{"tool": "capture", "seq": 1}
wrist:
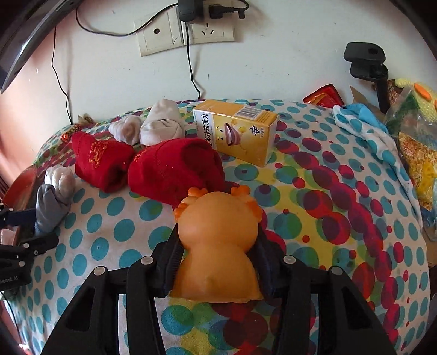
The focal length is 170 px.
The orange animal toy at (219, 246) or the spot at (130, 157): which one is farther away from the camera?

the spot at (130, 157)

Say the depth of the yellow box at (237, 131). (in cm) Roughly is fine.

15 cm

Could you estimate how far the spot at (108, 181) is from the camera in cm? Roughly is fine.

15 cm

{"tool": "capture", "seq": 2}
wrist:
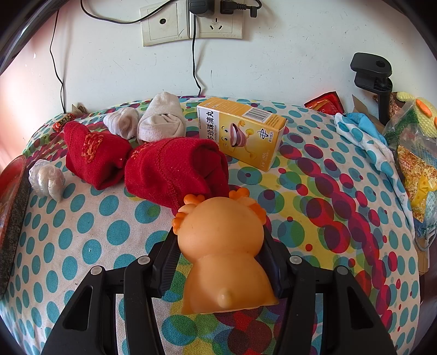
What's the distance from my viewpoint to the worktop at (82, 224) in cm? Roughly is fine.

12 cm

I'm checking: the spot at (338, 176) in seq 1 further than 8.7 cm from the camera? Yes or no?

yes

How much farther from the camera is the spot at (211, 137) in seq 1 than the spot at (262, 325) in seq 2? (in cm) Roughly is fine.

10 cm

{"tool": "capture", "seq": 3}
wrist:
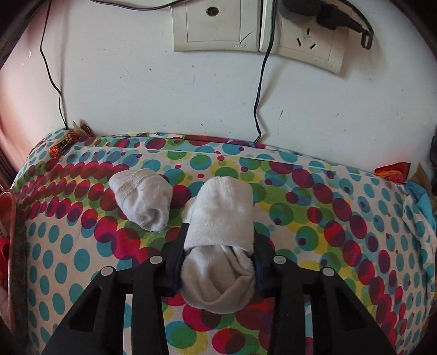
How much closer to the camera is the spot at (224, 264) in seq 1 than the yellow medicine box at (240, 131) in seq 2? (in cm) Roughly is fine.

8 cm

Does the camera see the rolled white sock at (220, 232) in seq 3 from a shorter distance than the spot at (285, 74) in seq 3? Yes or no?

yes

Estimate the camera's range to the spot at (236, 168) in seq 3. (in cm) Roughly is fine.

18 cm

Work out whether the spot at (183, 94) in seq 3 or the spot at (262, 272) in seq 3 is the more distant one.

the spot at (183, 94) in seq 3

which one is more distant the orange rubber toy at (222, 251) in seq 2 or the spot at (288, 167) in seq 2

the spot at (288, 167) in seq 2

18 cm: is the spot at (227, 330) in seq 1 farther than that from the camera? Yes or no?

no

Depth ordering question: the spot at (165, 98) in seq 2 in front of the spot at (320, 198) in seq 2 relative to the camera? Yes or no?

no

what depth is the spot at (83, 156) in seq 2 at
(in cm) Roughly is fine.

13 cm

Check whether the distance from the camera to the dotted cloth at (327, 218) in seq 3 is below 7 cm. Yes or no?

no

